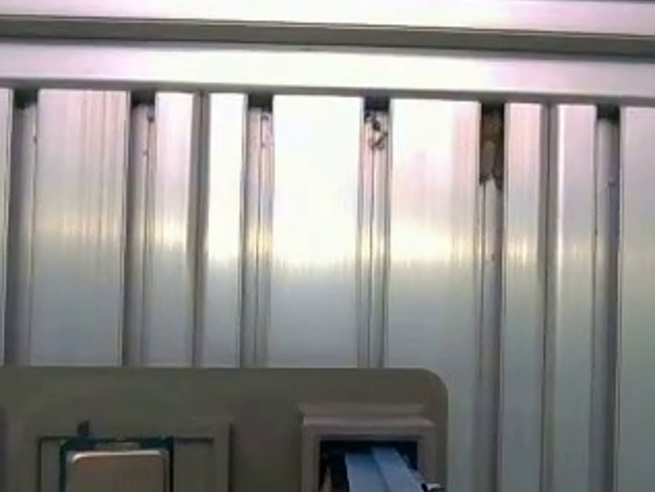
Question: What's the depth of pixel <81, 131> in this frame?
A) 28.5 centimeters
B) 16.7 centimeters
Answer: A

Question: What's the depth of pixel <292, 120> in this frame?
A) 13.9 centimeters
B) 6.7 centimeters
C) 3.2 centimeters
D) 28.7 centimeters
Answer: D

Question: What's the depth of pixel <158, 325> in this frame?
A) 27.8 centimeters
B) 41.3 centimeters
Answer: A

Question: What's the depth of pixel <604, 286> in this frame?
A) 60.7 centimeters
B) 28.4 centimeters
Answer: B

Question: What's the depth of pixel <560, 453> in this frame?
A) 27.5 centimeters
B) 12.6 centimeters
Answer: A

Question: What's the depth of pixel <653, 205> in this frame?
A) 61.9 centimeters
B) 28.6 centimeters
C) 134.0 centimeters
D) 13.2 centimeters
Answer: B

